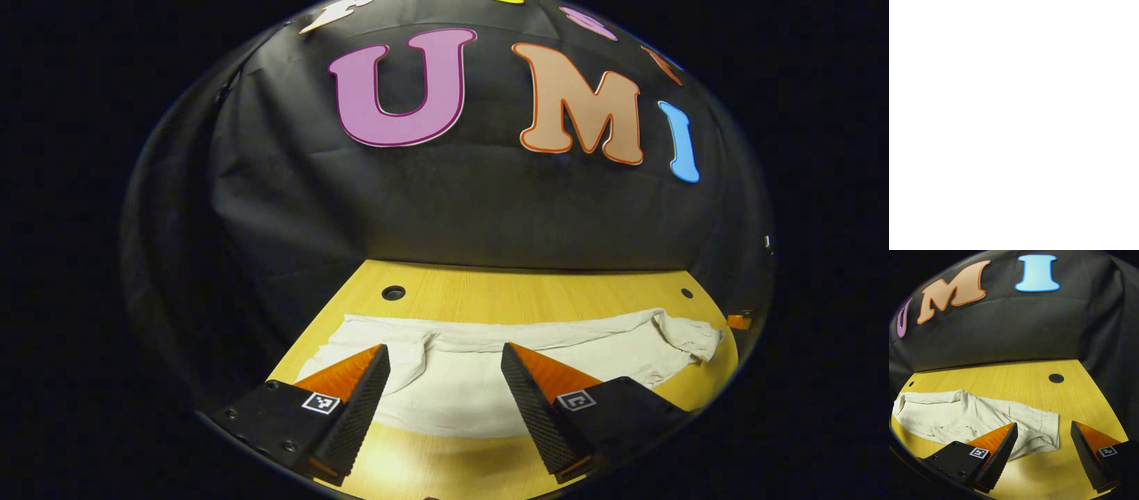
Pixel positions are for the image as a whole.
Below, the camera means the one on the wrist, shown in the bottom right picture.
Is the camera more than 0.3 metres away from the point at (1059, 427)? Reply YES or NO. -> NO
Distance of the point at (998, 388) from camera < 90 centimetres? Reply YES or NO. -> YES
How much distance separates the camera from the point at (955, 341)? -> Close to 42.7 centimetres.
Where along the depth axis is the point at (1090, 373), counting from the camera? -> 45.8 centimetres.
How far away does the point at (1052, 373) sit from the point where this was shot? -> Maybe 38.4 centimetres.
